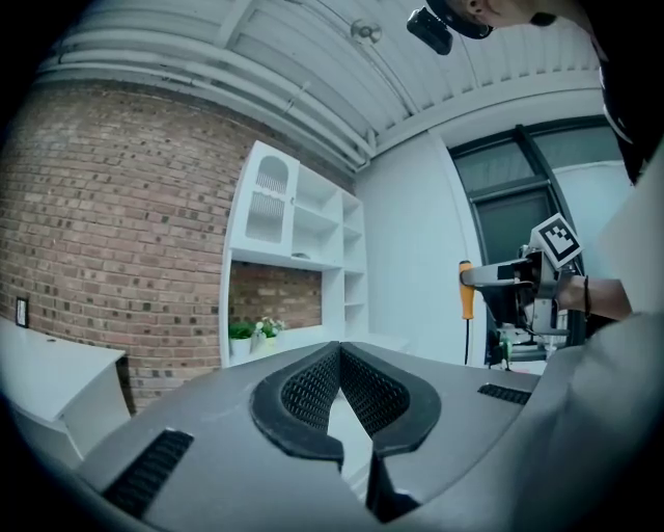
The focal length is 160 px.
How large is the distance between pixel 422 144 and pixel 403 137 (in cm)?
23.6

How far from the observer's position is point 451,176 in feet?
3.60

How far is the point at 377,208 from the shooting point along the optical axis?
163.5 centimetres

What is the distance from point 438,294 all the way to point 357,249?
0.77 m

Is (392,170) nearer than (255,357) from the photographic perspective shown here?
No

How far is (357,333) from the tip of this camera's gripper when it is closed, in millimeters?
1223

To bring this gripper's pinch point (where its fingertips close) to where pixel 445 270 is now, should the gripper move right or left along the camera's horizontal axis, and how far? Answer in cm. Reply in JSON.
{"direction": "right", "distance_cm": 86.7}

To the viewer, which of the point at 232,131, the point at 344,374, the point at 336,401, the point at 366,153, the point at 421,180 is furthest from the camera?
the point at 366,153

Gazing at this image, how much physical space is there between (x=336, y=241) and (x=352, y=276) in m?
0.37

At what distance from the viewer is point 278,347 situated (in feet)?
2.67

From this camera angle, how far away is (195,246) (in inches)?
27.97

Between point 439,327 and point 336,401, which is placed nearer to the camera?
point 336,401

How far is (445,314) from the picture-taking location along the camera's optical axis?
3.441ft

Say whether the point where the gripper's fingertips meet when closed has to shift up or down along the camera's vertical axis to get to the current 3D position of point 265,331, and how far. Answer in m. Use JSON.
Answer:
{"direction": "down", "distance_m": 0.303}

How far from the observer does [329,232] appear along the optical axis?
3.946 ft

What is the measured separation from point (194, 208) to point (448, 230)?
5.905ft

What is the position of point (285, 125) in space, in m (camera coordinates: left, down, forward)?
(0.468, -1.323, 1.163)

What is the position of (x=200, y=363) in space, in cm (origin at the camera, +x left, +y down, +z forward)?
(74.1, 54.3, 62.4)

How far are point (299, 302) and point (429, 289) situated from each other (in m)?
1.04

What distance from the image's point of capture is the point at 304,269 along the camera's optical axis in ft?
4.01

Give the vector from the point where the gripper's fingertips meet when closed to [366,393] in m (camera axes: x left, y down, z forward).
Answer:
(-0.010, 0.020, -0.036)

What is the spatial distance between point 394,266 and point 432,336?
68.4cm

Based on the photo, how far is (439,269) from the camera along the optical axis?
113.4cm

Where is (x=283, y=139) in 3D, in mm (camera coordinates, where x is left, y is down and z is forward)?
(490, -1191, 1226)

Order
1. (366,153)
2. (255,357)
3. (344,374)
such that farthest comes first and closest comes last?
1. (366,153)
2. (255,357)
3. (344,374)

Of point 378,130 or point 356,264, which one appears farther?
point 378,130

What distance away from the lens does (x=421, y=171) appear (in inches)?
51.46
